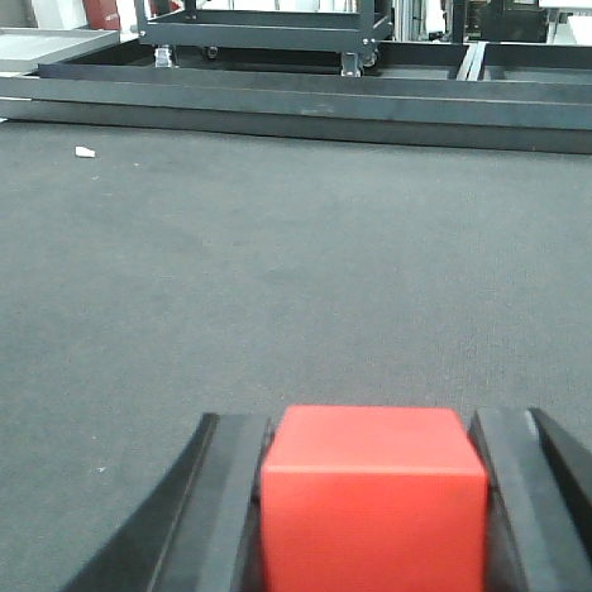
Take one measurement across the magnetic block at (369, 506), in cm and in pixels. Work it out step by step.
Actual span: about 3.3 cm
Edges: (261, 506), (485, 506)
Span in the image = 485 - 261 = 224 px
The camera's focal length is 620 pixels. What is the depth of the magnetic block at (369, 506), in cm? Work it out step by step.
Depth = focal length * actual span / span in the image = 620 * 3.3 / 224 = 9.1 cm
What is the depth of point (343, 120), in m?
1.051
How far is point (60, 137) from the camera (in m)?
1.095
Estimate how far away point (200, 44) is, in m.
1.731
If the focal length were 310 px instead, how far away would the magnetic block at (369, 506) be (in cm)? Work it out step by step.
Depth = focal length * actual span / span in the image = 310 * 3.3 / 224 = 4.6 cm
